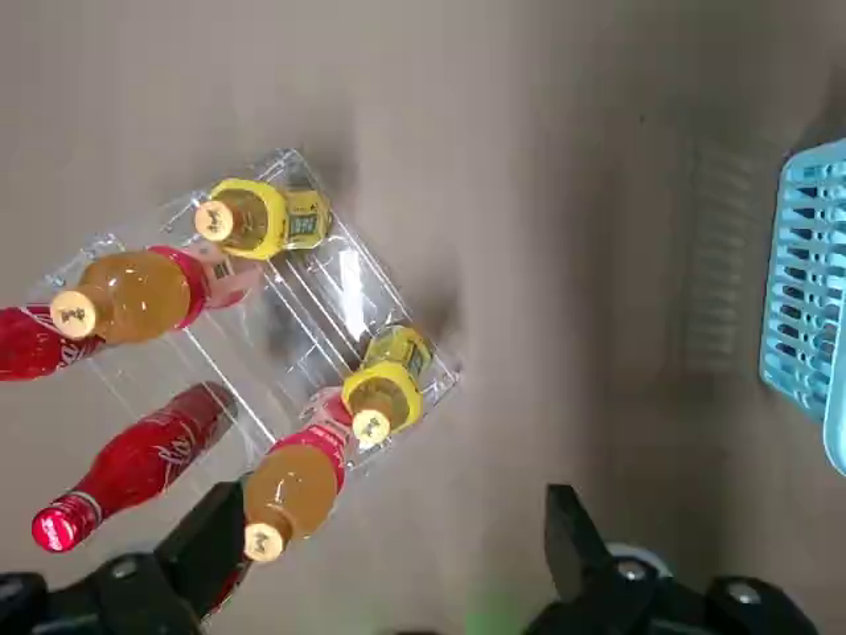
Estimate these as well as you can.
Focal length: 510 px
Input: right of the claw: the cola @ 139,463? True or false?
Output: False.
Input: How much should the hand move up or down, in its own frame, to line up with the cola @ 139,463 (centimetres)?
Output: Down: 6.4 cm.
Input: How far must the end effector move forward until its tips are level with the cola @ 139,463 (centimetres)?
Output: 17.2 cm.
